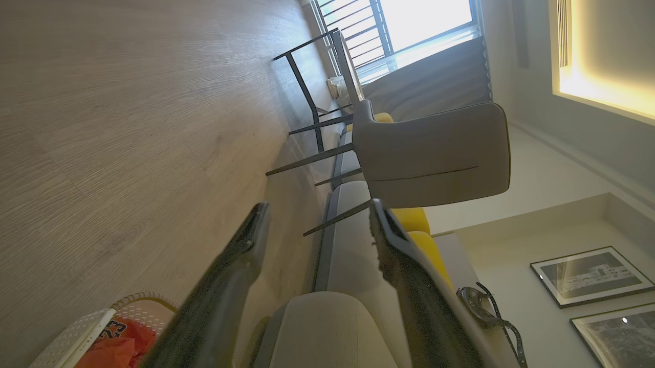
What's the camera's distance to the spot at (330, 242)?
About 1350 mm.
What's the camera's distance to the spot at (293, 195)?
About 1307 mm.
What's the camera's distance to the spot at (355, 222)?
About 1418 mm.
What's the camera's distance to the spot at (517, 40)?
About 2948 mm.
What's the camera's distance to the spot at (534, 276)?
About 2126 mm.
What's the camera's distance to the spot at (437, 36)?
About 3353 mm.
